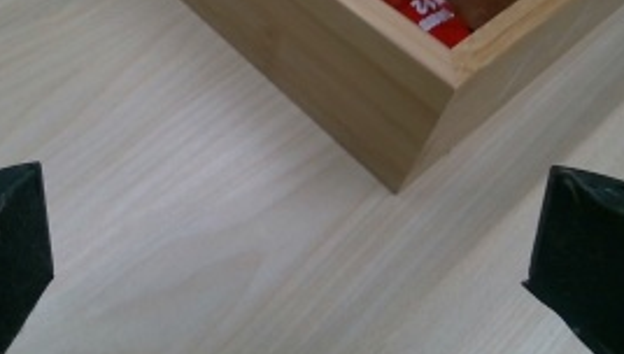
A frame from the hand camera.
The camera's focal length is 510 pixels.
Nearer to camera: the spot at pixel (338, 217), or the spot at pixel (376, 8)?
The spot at pixel (376, 8) is closer to the camera.
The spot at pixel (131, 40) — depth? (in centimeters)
It's roughly 26.5 centimeters from the lens.
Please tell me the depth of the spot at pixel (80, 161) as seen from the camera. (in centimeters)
Somewhere near 22.4 centimeters.
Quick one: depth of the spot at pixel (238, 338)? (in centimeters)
It's roughly 19.5 centimeters from the lens.
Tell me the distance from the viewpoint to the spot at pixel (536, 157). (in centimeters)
Estimated at 25.7 centimeters.
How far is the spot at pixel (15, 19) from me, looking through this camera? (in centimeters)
Somewhere near 26.3 centimeters.
